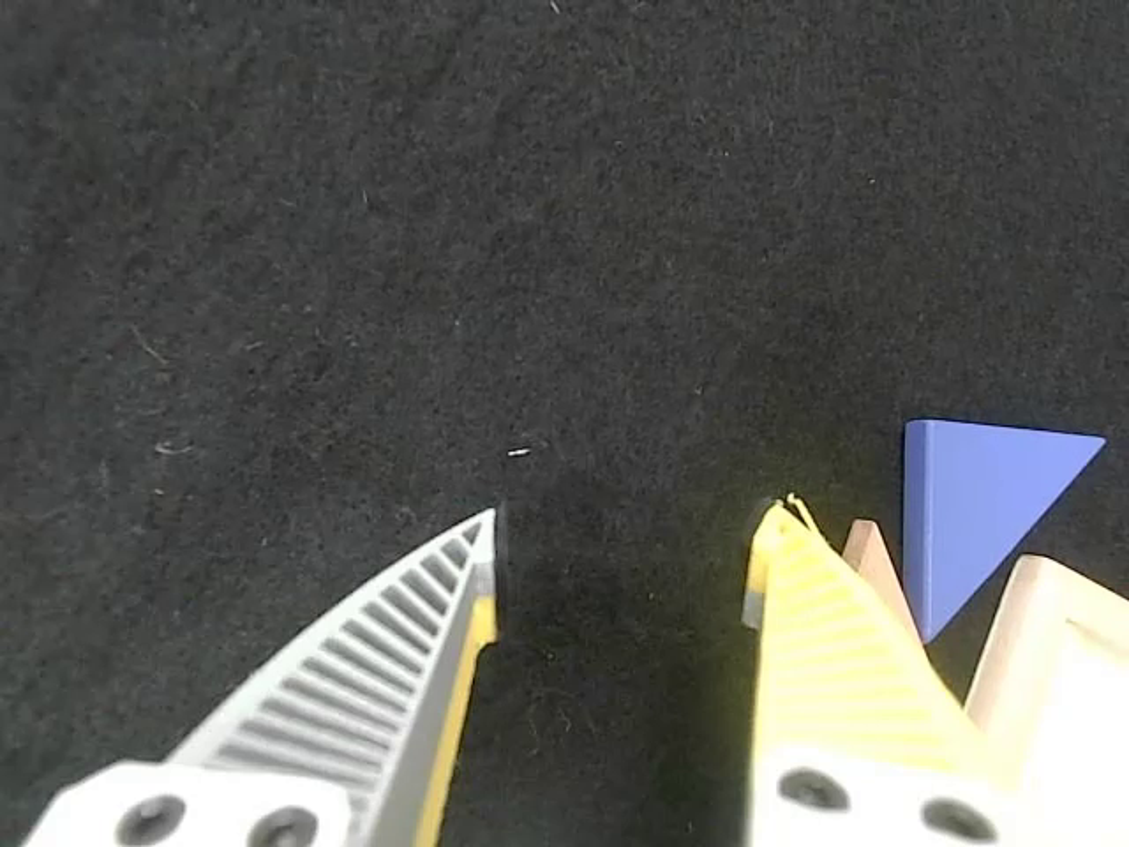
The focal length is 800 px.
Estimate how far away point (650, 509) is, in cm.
16.3
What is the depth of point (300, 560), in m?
0.147
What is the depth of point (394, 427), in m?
0.153
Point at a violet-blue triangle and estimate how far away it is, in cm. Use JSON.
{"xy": [972, 502], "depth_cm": 17.2}
